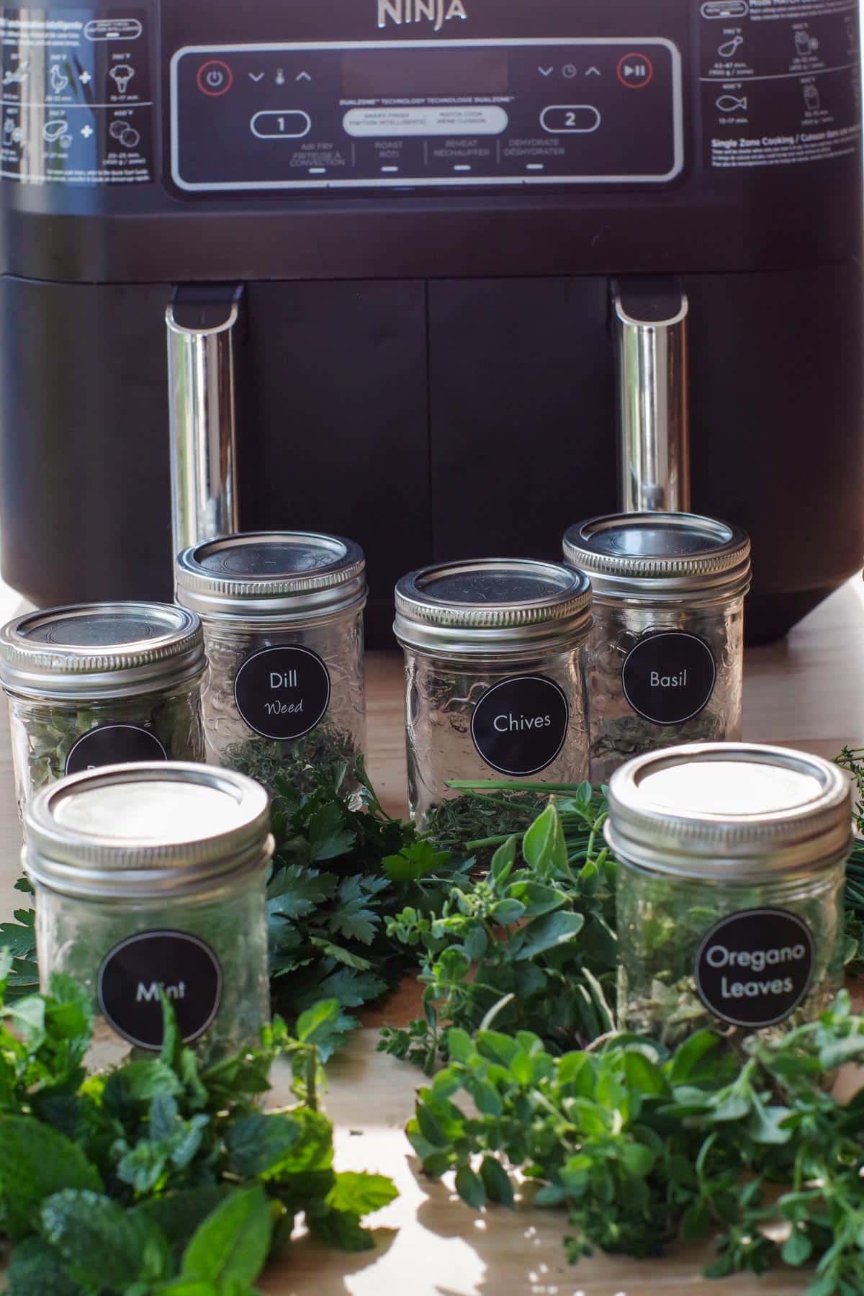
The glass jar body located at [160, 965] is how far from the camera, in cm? That's 78.5 centimeters.
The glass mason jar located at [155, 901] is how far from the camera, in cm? That's 77.9 centimeters.
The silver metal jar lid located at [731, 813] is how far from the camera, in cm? That's 79.3 centimeters.
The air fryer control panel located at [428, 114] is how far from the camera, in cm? That's 116.8 centimeters.
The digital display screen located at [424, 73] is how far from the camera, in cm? That's 116.5 centimeters.
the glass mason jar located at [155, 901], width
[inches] Close to 2.8 inches.
